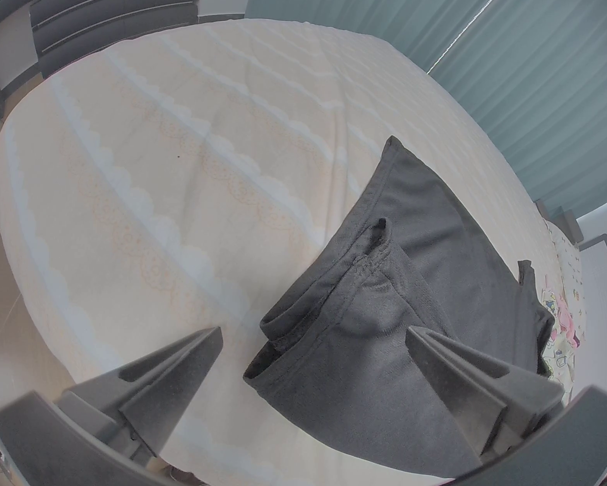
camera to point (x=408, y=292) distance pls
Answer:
5.6 inches
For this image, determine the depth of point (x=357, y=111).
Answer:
9.5 inches
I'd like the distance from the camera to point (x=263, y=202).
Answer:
5.5 inches
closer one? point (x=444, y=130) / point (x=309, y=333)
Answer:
point (x=309, y=333)
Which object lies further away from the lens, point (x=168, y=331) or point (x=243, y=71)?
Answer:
point (x=243, y=71)
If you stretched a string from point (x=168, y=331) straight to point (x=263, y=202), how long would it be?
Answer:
4.0 inches
